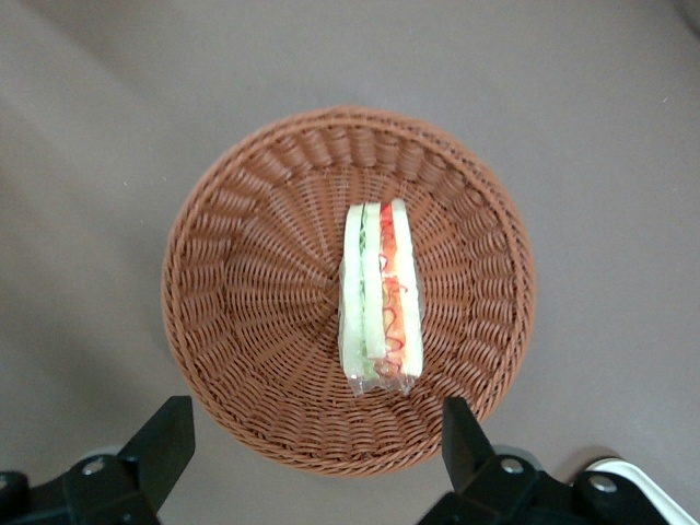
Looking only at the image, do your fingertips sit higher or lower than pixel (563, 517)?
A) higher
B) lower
A
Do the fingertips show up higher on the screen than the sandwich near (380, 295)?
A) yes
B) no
B
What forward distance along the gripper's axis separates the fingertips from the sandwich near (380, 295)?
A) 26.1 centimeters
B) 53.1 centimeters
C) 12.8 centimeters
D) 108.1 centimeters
C
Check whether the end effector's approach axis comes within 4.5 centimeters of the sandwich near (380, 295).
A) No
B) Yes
B
